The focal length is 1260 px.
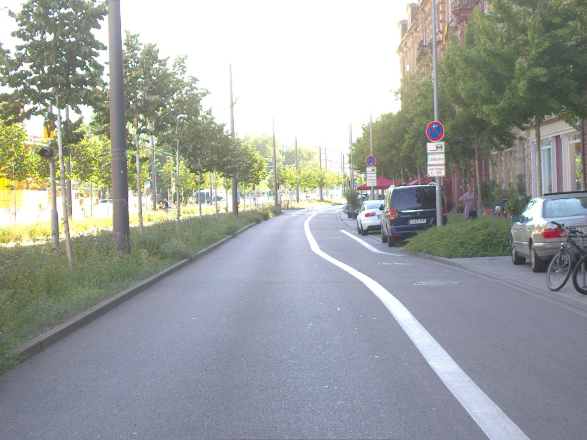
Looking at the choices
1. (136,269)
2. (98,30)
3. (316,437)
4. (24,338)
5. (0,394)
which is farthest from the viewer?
(136,269)

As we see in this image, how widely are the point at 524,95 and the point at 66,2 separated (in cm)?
1381

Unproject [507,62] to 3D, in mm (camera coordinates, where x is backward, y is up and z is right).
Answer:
(-30665, 3826, 5223)

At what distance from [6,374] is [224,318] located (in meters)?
6.28

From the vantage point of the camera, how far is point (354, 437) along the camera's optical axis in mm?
8177

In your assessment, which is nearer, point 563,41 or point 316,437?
point 316,437

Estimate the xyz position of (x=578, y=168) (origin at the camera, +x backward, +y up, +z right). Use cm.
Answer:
(-4990, 203, 1131)

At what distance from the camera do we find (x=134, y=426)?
870cm

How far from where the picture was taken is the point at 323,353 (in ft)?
41.5

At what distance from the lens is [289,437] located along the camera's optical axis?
8.28 m

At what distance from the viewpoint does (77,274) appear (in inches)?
782

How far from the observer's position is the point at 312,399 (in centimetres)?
978

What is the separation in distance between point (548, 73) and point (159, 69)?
950cm

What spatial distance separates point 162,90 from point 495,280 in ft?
36.4

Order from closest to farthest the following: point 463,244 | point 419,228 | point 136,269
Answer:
1. point 136,269
2. point 463,244
3. point 419,228

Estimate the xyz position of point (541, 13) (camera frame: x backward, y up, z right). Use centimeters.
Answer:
(-3142, 516, 621)

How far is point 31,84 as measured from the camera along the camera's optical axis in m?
22.1

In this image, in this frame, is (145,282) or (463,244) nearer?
(145,282)

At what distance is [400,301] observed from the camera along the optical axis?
18763 mm

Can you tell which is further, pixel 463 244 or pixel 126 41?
pixel 463 244

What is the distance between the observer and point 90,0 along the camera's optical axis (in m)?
21.3

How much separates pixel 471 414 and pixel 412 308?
331 inches

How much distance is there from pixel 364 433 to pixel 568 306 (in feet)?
31.7
